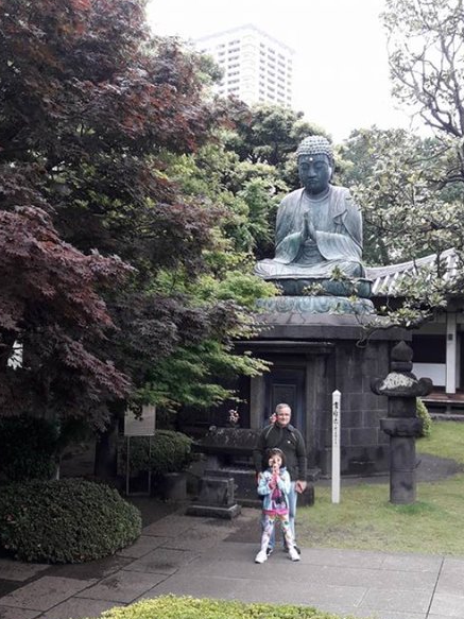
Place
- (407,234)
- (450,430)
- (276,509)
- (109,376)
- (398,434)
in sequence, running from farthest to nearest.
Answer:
(450,430), (407,234), (398,434), (276,509), (109,376)

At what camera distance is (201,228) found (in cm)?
755

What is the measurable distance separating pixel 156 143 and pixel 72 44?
3.95ft

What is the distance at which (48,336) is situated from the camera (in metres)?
5.83

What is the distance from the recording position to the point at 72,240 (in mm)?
7303

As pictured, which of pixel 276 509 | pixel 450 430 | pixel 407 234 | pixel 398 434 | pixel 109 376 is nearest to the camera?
pixel 109 376

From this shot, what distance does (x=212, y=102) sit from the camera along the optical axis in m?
8.09

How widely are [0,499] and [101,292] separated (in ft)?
9.11

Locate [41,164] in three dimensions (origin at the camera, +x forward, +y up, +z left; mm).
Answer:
(6656, 1346, 1760)

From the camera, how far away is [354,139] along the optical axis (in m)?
29.5

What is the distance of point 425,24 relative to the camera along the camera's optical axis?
1252cm

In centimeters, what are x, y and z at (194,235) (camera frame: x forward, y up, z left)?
(760, 79, 40)

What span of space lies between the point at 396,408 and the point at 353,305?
287 centimetres

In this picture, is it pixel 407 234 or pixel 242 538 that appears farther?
pixel 407 234

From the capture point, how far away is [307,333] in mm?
12686

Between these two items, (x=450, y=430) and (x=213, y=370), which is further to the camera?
(x=450, y=430)

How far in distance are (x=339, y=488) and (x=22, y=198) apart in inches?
275

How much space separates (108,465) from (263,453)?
15.7ft

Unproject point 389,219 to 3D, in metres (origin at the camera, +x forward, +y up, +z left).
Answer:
(12.31, 1.57, -2.74)

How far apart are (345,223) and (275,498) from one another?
27.0ft

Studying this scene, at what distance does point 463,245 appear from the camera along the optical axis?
475 inches

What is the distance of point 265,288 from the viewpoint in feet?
38.0

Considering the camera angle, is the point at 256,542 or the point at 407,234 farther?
the point at 407,234
